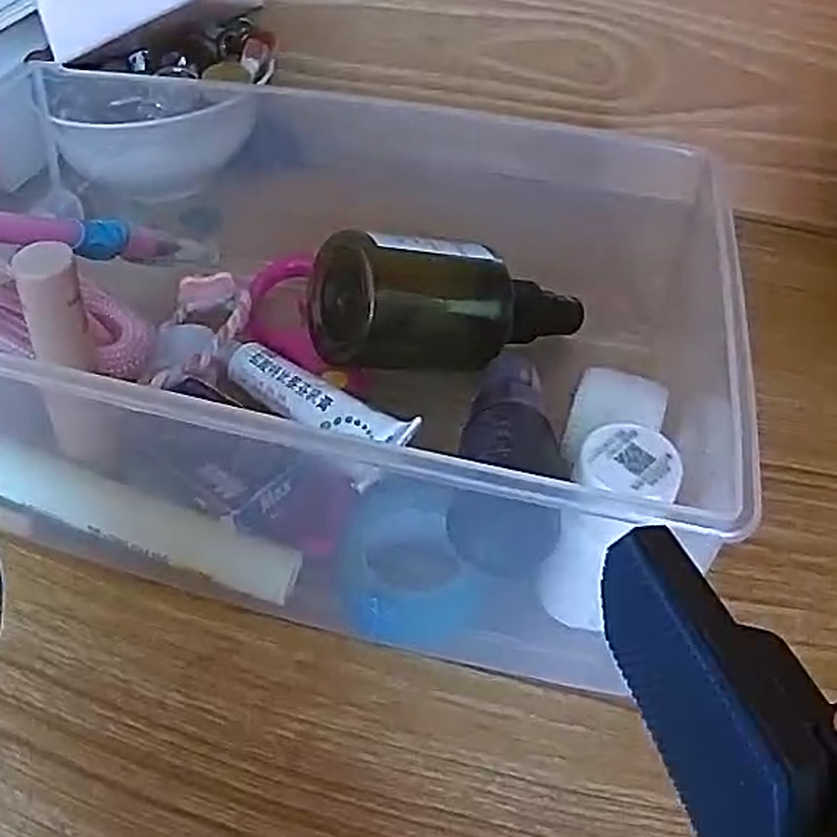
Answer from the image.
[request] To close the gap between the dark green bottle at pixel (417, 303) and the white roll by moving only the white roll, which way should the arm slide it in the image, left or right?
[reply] Left
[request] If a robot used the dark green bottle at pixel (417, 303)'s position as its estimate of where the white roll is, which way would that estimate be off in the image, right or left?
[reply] Left
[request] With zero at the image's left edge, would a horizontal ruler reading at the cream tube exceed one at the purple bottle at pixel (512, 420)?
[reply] No
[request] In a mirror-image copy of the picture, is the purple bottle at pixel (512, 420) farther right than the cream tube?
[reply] No
